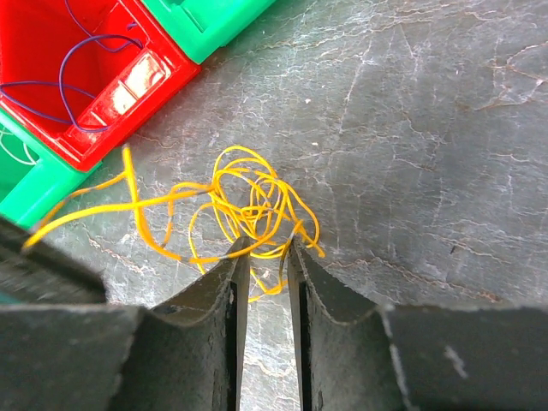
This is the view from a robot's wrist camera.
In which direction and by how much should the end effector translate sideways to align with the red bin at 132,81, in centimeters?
My estimate is 8.2 centimeters to the left.
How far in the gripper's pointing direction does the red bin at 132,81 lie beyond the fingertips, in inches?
Approximately 4.3 inches.
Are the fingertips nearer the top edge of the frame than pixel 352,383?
Yes.
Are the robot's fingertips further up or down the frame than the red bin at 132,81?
In the frame, the robot's fingertips appear further down.
